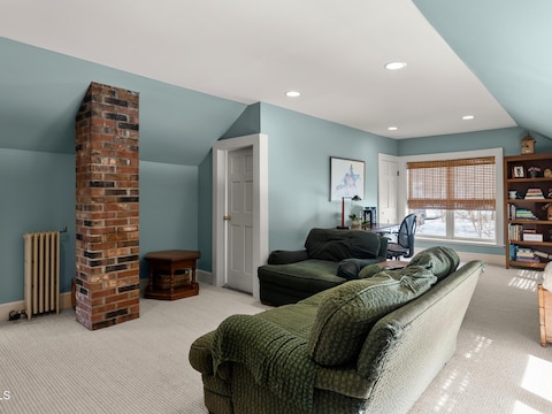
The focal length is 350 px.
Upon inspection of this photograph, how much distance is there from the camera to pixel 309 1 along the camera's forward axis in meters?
2.01

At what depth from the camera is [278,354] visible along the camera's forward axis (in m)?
1.51

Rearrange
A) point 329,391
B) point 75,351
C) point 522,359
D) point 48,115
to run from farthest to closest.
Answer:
point 48,115, point 75,351, point 522,359, point 329,391

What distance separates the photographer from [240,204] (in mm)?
4604

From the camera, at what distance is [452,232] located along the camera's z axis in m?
6.19

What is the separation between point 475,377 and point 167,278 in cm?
334

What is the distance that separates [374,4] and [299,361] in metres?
1.95

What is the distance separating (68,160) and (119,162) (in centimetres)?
100

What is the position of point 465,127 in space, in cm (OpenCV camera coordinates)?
(305, -129, 546)

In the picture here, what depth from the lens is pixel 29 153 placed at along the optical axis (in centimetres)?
383

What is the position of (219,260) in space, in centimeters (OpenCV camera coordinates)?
(-75, 71, 479)

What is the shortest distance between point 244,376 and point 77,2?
227 cm

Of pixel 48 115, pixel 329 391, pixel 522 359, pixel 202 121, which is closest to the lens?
pixel 329 391

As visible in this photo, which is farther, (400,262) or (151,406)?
(400,262)

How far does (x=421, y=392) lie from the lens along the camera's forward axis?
6.59 ft

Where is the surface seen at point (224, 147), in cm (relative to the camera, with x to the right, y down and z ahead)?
(-65, -77, 466)

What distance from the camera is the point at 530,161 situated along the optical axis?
5.32 meters

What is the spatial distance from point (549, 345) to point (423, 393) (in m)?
1.37

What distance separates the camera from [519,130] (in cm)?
537

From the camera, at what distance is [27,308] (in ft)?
12.0

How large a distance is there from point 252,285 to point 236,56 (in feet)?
8.80

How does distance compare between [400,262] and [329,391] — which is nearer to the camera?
[329,391]
